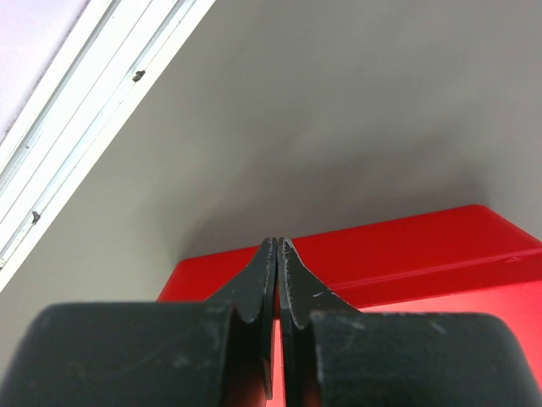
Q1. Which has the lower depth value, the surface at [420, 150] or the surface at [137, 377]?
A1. the surface at [137, 377]

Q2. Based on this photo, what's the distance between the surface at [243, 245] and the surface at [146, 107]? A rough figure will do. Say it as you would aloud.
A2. ten centimetres

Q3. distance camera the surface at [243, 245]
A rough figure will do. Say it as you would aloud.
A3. twenty centimetres

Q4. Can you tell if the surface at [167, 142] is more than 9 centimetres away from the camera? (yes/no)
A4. yes

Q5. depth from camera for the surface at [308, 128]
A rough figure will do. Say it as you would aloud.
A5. eighteen centimetres

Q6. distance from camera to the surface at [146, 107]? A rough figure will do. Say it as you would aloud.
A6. eighteen centimetres

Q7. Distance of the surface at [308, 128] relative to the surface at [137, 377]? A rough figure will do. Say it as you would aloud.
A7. sixteen centimetres

